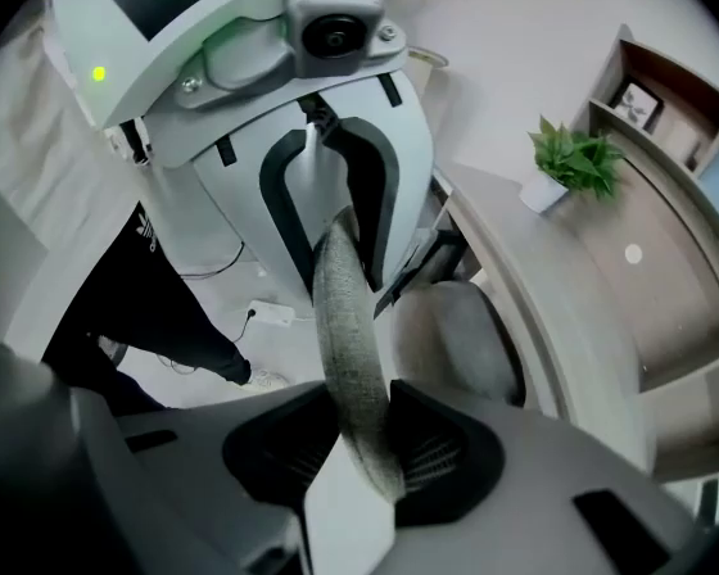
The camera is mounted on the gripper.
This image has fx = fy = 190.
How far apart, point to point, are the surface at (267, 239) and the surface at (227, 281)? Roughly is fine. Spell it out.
One thousand ninety millimetres.
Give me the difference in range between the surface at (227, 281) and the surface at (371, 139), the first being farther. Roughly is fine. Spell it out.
Eight hundred sixty-six millimetres.
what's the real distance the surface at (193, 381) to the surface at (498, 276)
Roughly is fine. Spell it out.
One thousand two hundred thirty-seven millimetres.
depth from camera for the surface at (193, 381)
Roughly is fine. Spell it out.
Seven hundred fifteen millimetres.
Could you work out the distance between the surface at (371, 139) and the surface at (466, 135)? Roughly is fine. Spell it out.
One thousand one hundred twenty-three millimetres.
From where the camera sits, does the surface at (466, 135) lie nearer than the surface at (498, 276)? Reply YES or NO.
NO.
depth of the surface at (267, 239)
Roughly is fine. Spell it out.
Ninety-seven millimetres.
